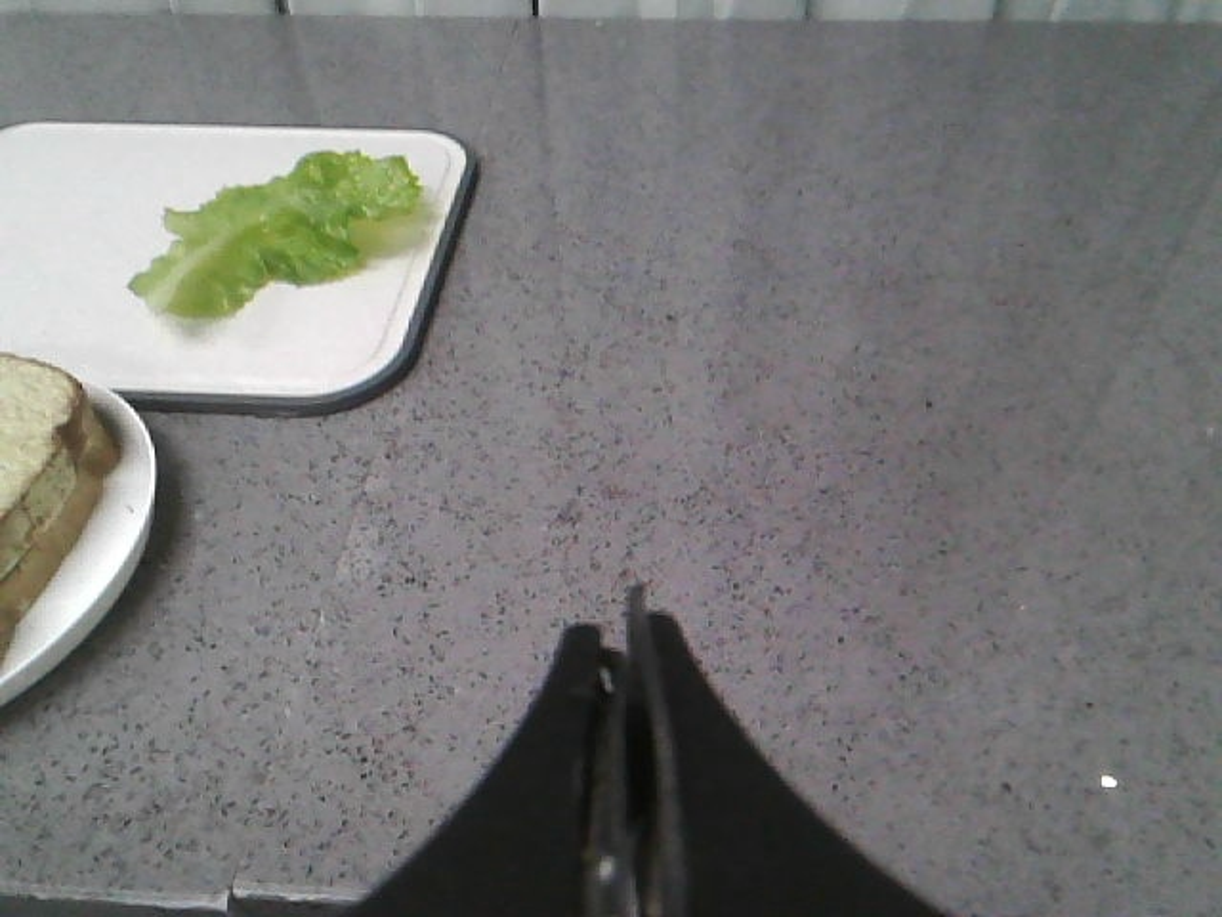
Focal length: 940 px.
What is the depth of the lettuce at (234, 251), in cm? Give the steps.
Actual size ≈ 14.9 cm
Edges: (132, 292), (416, 179)
Size in pixels = √((416 − 132)² + (292 − 179)²) = 306 px
Depth = focal length × actual size / size in pixels = 940 × 14.9 / 306 = 45.8 cm
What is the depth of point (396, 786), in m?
0.298
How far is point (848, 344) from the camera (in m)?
0.440
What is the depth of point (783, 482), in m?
0.381
